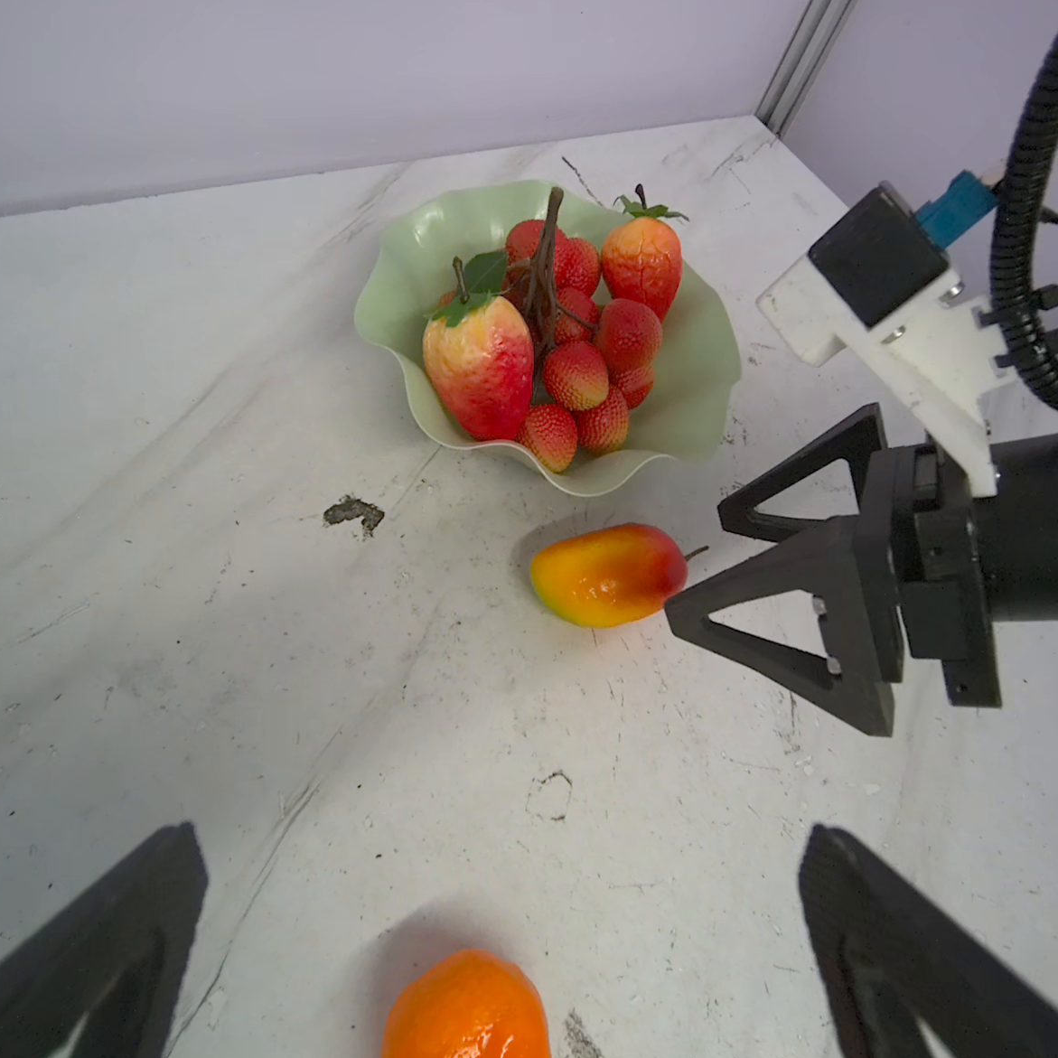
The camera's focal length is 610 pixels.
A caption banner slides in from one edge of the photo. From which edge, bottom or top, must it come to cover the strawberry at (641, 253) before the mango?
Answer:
Top
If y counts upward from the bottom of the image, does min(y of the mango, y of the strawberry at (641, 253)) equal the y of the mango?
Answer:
Yes
